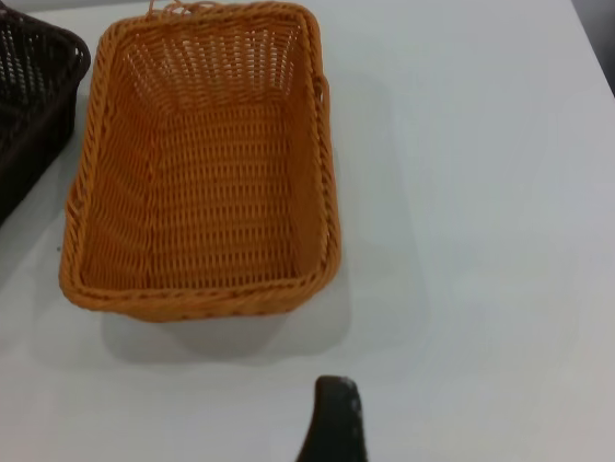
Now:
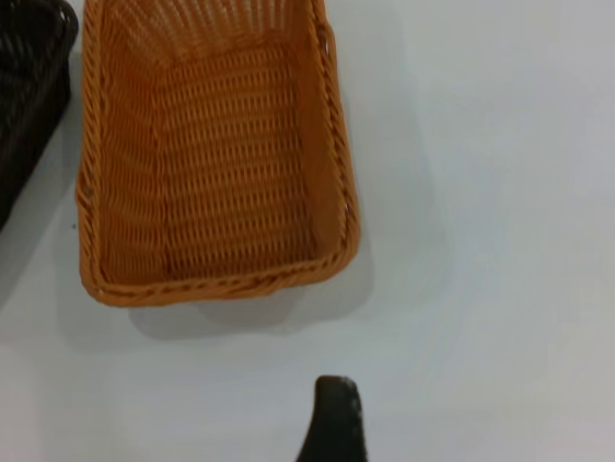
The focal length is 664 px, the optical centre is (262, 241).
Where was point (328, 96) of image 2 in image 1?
[319, 137]
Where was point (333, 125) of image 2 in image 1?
[322, 161]
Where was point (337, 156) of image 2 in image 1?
[324, 188]
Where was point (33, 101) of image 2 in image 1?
[37, 122]
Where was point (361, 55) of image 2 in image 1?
[353, 117]
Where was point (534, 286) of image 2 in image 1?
[508, 336]
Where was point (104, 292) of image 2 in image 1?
[80, 295]
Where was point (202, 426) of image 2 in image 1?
[163, 451]
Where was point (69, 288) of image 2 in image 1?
[45, 306]
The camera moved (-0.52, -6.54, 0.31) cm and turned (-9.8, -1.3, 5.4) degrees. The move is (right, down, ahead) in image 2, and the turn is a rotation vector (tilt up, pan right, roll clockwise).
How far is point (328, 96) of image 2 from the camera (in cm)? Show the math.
In image 1: (319, 137)
Lens distortion: small
Without the rotation = (319, 137) rotated by (9.8, 1.3, -5.4) degrees = (321, 10)
Disparity in y = 10 − 96 = -86 px
Pixels from centre = 10 − 241 = -231 px
Depth = (focal length × move down − pixels from centre × move ahead) ÷ disparity = (664 × (-6.54) − (-231) × 0.31) ÷ (-86) = (-4342.56 − (-71.61)) ÷ (-86) = -4270.95 ÷ (-86) = 49.7 cm
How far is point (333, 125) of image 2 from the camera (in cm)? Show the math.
In image 1: (322, 161)
Lens distortion: small
Without the rotation = (322, 161) rotated by (9.8, 1.3, -5.4) degrees = (326, 36)
Disparity in y = 36 − 125 = -89 px
Pixels from centre = 36 − 241 = -205 px
Depth = (focal length × move down − pixels from centre × move ahead) ÷ disparity = (664 × (-6.54) − (-205) × 0.31) ÷ (-89) = (-4342.56 − (-63.55)) ÷ (-89) = -4279.01 ÷ (-89) = 48.1 cm
